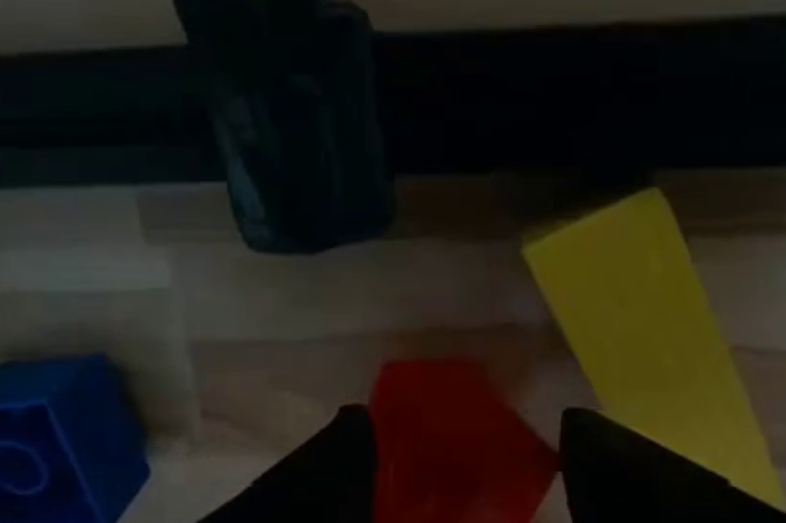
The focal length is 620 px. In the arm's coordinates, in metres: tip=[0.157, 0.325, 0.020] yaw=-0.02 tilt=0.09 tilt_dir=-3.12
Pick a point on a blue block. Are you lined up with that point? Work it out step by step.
Blue block: pixel (21, 451)
Going straight down, the gripper lands at: (475, 411)
Offset right in the image ~ -0.089 m
Offset up in the image ~ -0.008 m
Image right, in the arm's axes = (cos(yaw), sin(yaw)) = (cos(-0.02), sin(-0.02)) = (1.000, -0.020)
Image up, in the arm's axes = (-sin(yaw), cos(yaw)) = (0.020, 1.000)
Move = offset right * image right + offset up * image up = -0.089 * (1.000, -0.020) + (-0.008) * (0.020, 1.000) = (-0.089, -0.006) m
Target = tip + move = (0.157, 0.325) + (-0.089, -0.006) = (0.068, 0.319) m
Length of the move = sqrt((-0.089)**2 + (-0.006)**2) = 0.089 m
Lined up (within 0.02 m)? 0.089 >= 0.02, so no
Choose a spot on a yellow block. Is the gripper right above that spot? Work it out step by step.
Yellow block: pixel (655, 346)
Going straight down, the gripper lands at: (475, 411)
Offset right in the image ~ 0.031 m
Offset up in the image ~ 0.017 m
Image right, in the arm's axes = (cos(yaw), sin(yaw)) = (cos(-0.02), sin(-0.02)) = (1.000, -0.020)
Image up, in the arm's axes = (-sin(yaw), cos(yaw)) = (0.020, 1.000)
Move = offset right * image right + offset up * image up = 0.031 * (1.000, -0.020) + 0.017 * (0.020, 1.000) = (0.031, 0.016) m
Target = tip + move = (0.157, 0.325) + (0.031, 0.016) = (0.188, 0.341) m
Length of the move = sqrt(0.031**2 + 0.016**2) = 0.035 m
Lined up (within 0.02 m)? 0.035 >= 0.02, so no
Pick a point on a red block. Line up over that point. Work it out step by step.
Red block: pixel (443, 483)
Going straight down, the gripper lands at: (475, 411)
Offset right in the image ~ -0.006 m
Offset up in the image ~ -0.015 m
Image right, in the arm's axes = (cos(yaw), sin(yaw)) = (cos(-0.02), sin(-0.02)) = (1.000, -0.020)
Image up, in the arm's axes = (-sin(yaw), cos(yaw)) = (0.020, 1.000)
Move = offset right * image right + offset up * image up = -0.006 * (1.000, -0.020) + (-0.015) * (0.020, 1.000) = (-0.006, -0.015) m
Target = tip + move = (0.157, 0.325) + (-0.006, -0.015) = (0.151, 0.310) m
Length of the move = sqrt((-0.006)**2 + (-0.015)**2) = 0.016 m
Lined up already (within 0.02 m)? 0.016 < 0.02, so yes
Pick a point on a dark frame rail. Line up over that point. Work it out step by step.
Dark frame rail: pixel (605, 79)
Going straight down, the gripper lands at: (475, 411)
Offset right in the image ~ 0.017 m
Offset up in the image ~ 0.059 m
Image right, in the arm's axes = (cos(yaw), sin(yaw)) = (cos(-0.02), sin(-0.02)) = (1.000, -0.020)
Image up, in the arm's axes = (-sin(yaw), cos(yaw)) = (0.020, 1.000)
Move = offset right * image right + offset up * image up = 0.017 * (1.000, -0.020) + 0.059 * (0.020, 1.000) = (0.018, 0.059) m
Target = tip + move = (0.157, 0.325) + (0.018, 0.059) = (0.175, 0.384) m
Length of the move = sqrt(0.018**2 + 0.059**2) = 0.062 m
Lined up already (within 0.02 m)? 0.062 >= 0.02, so no
